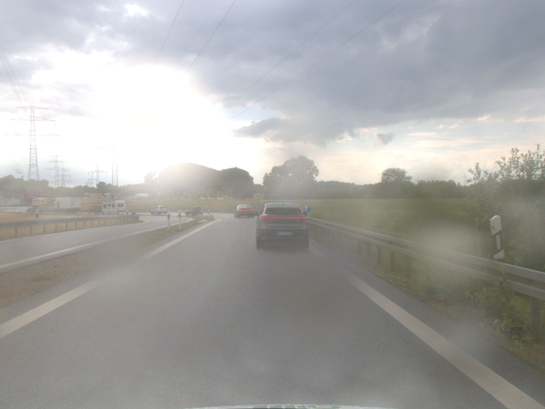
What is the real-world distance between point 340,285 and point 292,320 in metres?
3.29

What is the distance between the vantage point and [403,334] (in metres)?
6.38

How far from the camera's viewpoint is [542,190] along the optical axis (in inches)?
521

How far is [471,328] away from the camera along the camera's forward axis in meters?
7.08

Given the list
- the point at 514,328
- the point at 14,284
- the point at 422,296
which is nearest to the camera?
the point at 514,328

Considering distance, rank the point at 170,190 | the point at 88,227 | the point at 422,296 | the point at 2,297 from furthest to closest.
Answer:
the point at 88,227 → the point at 170,190 → the point at 422,296 → the point at 2,297

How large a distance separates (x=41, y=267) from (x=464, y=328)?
10065 millimetres

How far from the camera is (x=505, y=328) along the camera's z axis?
688 centimetres

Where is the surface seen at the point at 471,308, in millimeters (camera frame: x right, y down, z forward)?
(2847, 1414, 7908)

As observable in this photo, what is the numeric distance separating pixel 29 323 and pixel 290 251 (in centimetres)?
1104

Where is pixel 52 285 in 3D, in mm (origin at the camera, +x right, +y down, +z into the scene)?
(-4150, 1446, 10349)

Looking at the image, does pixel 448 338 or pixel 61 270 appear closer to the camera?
pixel 448 338

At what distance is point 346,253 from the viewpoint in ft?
56.6

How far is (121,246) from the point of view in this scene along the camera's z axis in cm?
1973

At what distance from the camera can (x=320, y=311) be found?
25.6ft

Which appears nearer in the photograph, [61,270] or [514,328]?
[514,328]

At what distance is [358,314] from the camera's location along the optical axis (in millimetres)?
7711

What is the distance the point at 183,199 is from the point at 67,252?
16.0 meters

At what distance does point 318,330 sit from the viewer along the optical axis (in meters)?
6.64

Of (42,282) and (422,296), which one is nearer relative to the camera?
(422,296)

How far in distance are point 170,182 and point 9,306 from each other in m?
24.6

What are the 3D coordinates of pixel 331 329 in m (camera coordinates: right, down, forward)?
(0.71, 1.44, 6.69)

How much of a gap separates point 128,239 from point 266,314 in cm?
1647
